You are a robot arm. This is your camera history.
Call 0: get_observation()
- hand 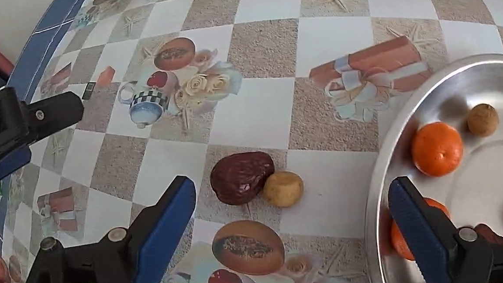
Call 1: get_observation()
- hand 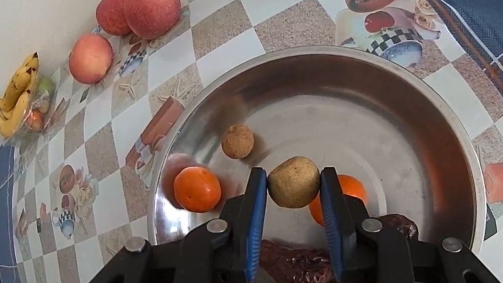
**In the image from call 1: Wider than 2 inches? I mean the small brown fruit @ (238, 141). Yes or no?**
no

